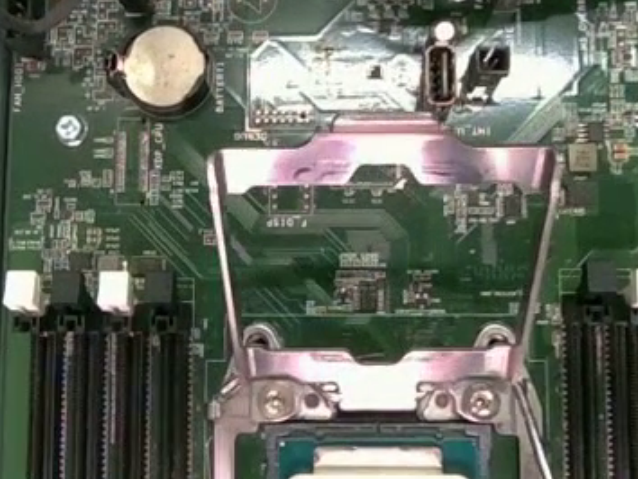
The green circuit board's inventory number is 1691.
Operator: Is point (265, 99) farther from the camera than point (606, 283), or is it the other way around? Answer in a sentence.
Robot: That's point (265, 99).
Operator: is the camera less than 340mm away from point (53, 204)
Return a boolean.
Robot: True
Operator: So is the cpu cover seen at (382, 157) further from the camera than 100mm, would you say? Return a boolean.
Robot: True
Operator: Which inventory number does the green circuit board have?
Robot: 1691
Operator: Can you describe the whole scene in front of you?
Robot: I'm looking down at a green computer circuit board. A shiny metal frame is raised above a processor socket, with black memory slots on the left and right. A round coin cell battery and some small connectors sit near the top.
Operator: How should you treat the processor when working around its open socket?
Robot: Hold it only by its edges and avoid touching the contacts.
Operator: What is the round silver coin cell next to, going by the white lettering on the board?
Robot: The printed label for the battery
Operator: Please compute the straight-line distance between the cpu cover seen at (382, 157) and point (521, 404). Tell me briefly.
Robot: roughly 66mm
